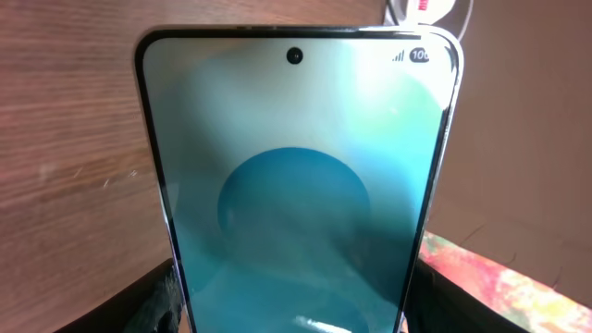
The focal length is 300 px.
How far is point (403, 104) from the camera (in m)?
0.063
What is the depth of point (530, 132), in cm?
68.3
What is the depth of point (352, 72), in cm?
6.1
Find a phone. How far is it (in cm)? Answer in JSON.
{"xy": [299, 114], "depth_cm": 6.5}
